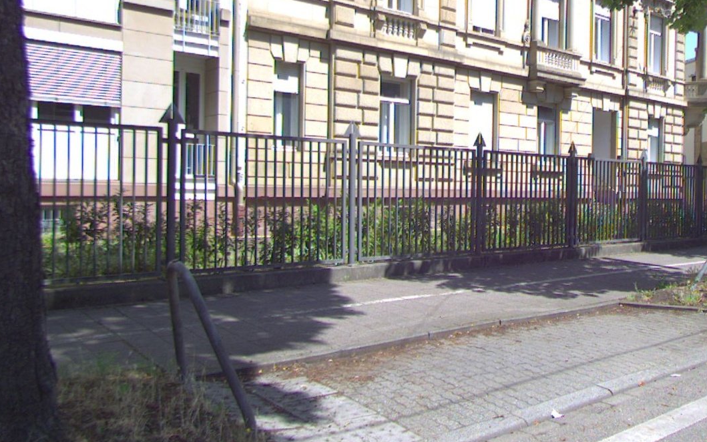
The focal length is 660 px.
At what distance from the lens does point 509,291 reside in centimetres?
871

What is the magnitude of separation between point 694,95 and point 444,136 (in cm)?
1346

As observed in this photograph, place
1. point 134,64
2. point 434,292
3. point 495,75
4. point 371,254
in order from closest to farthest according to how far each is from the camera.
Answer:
point 434,292 → point 371,254 → point 134,64 → point 495,75

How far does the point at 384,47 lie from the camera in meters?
16.8

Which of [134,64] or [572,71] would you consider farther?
[572,71]

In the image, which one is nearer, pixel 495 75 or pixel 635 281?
pixel 635 281

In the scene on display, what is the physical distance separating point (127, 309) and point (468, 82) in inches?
524

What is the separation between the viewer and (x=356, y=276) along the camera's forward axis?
9634 mm

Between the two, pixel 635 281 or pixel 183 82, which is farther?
pixel 183 82

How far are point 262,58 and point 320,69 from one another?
1464mm

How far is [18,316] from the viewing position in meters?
7.15

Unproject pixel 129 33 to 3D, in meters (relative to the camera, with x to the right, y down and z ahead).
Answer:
(-4.31, -3.55, 13.67)

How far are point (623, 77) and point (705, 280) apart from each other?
16.1 meters

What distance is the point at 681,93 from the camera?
24.8 meters

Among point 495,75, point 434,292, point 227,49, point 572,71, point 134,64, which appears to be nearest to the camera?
point 434,292

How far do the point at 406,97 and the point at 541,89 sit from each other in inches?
204

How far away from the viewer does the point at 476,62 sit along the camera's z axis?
1851cm

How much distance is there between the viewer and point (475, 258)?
35.7 feet

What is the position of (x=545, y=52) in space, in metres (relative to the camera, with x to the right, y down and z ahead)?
(5.98, -5.05, 19.85)

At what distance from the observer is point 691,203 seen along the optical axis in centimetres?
1510

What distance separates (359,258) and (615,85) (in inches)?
641

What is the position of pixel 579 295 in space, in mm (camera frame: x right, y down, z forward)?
(3005, 962, 8551)

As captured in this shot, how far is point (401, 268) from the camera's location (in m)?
10.1
